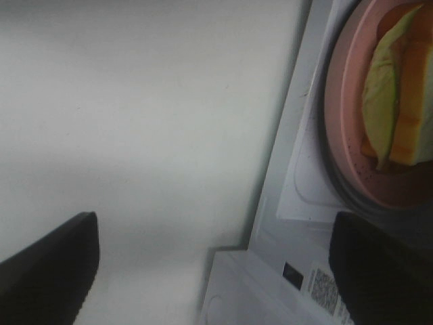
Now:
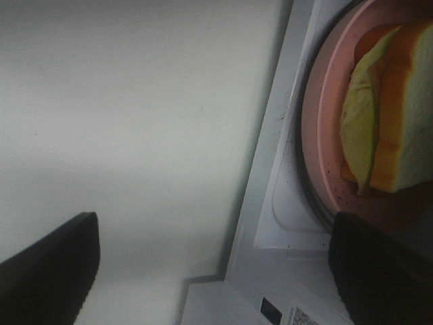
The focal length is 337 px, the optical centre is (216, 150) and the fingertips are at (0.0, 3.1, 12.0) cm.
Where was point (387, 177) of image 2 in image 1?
[406, 151]
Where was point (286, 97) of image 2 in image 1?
[309, 75]
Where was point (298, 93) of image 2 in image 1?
[322, 71]
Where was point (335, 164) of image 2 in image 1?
[356, 140]
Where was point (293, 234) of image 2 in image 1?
[313, 207]
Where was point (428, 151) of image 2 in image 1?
out of view
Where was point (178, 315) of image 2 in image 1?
[204, 282]
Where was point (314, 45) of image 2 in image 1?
[338, 23]
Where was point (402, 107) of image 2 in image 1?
[422, 82]
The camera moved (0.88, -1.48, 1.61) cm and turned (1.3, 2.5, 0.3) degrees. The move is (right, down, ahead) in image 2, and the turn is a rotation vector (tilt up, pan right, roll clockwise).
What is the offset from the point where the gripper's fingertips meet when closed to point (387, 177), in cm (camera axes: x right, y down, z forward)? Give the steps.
Same point in image 1: (406, 151)
Lens distortion: small
Without the rotation = (406, 151) rotated by (-1.3, -2.5, -0.3) degrees = (387, 158)
Shift in y = 158 - 177 = -19 px
Pixels from centre = 158 - 150 = 8 px
Depth = (focal length * move down - pixels from centre * move ahead) / shift = (337 * (-1.48) - 8 * 1.61) / (-19) = (-498.76 - 12.88) / (-19) = -511.64 / (-19) = 26.9 cm
Right of the camera ≈ 13.5 cm
Down from the camera ≈ 2.2 cm
Offset = (right, down, depth) - fingertips = (13.5, 2.2, 26.9) - (0.0, 3.1, 12.0) = (13.5, -0.9, 14.9) cm
Would closing now pinch that exact spot? no
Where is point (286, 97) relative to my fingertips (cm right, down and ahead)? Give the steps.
Same point in image 1: (309, 75)
Lens distortion: small
Without the rotation = (309, 75) rotated by (-1.3, -2.5, -0.3) degrees = (293, 83)
Shift in y = 83 - 97 = -14 px
Pixels from centre = 83 - 150 = -67 px
Depth = (focal length * move down - pixels from centre * move ahead) / shift = (337 * (-1.48) - (-67) * 1.61) / (-14) = (-498.76 - (-107.87)) / (-14) = -390.89 / (-14) = 27.9 cm
Right of the camera = (x - centre x) * depth / focal length = (286 - 216) * 27.9 / 337 = 5.8 cm
Down from the camera = (y - centre y) * depth / focal length = (97 - 150) * 27.9 / 337 = -4.4 cm
Offset = (right, down, depth) - fingertips = (5.8, -4.4, 27.9) - (0.0, 3.1, 12.0) = (5.8, -7.5, 15.9) cm
Would closing now pinch that exact spot? no
